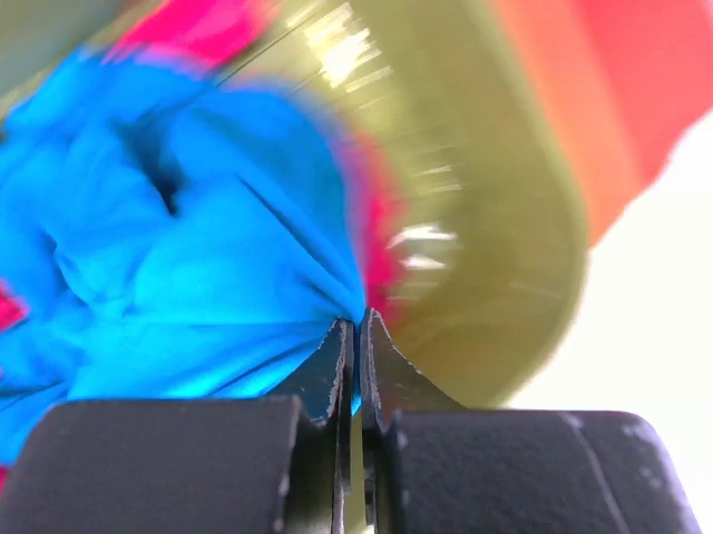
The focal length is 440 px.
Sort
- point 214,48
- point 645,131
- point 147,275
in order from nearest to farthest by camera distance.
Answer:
point 147,275 < point 214,48 < point 645,131

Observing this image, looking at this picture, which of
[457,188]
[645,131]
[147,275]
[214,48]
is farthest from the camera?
[645,131]

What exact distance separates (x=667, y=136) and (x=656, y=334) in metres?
0.211

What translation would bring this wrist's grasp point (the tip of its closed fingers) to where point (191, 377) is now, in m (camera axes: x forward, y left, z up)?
(0.079, 0.088, -0.039)

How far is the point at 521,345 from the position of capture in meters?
0.229

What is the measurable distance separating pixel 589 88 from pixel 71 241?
0.370 metres

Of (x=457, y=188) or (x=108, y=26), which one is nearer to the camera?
(x=108, y=26)

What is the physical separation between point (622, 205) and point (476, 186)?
0.165 m

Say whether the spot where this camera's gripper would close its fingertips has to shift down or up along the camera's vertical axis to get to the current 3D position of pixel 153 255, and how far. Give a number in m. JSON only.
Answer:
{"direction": "up", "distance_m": 0.026}

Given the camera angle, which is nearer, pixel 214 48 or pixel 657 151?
pixel 214 48

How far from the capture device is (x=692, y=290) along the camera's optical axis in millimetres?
460

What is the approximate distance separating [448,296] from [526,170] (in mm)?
106

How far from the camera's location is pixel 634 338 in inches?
17.76

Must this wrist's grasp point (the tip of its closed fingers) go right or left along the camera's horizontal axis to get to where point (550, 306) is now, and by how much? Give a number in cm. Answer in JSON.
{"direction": "right", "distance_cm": 10.1}

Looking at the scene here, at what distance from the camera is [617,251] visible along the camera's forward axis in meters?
0.422

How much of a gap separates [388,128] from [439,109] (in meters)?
0.045

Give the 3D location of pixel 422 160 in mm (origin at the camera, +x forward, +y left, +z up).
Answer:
(296, -41, 73)

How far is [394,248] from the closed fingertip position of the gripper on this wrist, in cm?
17.0

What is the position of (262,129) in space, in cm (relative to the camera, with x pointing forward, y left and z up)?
(26.5, 6.1, 8.5)

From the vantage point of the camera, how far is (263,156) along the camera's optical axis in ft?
0.829

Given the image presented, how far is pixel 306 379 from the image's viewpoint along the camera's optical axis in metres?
0.090

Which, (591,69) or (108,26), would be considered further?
(591,69)

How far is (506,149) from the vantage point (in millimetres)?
233

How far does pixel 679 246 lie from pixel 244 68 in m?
0.445

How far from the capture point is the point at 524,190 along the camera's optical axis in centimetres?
23.9

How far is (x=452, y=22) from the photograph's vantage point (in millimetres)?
202

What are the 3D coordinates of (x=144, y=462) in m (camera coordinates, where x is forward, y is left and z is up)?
(0.031, 0.016, -0.014)
